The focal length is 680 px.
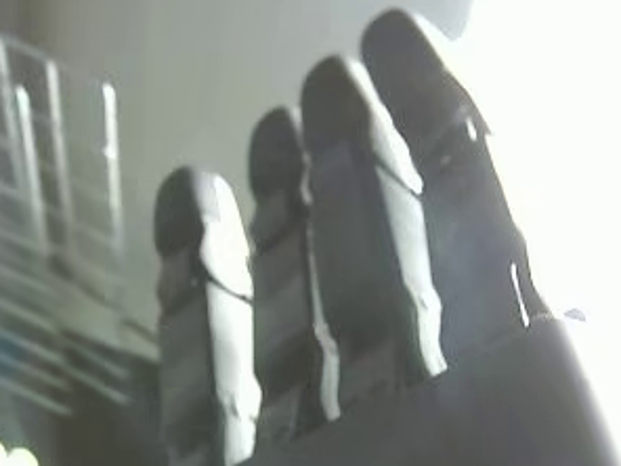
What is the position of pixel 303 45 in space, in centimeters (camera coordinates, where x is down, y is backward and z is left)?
(-10.8, -41.1, 0.5)

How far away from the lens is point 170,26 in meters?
0.418

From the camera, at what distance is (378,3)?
392 mm

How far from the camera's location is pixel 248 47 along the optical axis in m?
0.417

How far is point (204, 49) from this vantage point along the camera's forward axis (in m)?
0.422

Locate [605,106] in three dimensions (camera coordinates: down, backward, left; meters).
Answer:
(-0.071, -0.408, -0.168)

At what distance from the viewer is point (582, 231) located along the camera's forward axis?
458mm

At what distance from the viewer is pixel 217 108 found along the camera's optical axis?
44.2 centimetres

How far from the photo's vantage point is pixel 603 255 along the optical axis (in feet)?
1.531

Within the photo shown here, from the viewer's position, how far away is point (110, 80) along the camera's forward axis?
44.4 centimetres

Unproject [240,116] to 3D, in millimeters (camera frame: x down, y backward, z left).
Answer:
(-73, -442, 45)

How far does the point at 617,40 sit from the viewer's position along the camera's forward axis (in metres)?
0.387
